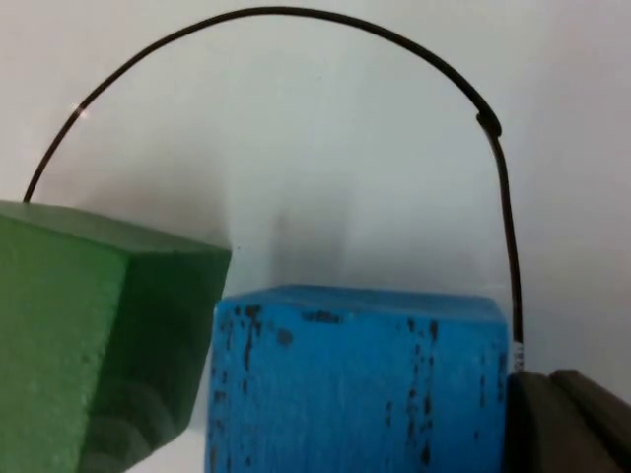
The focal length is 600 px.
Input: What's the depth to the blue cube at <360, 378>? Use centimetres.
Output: Estimated at 9.8 centimetres.
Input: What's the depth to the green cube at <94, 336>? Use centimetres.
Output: Estimated at 11.1 centimetres.
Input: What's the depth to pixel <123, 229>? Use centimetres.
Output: Estimated at 14.5 centimetres.
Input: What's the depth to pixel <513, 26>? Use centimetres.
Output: Estimated at 14.2 centimetres.
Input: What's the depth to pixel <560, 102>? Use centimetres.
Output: Estimated at 13.9 centimetres.
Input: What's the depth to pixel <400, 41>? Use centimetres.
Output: Estimated at 14.8 centimetres.
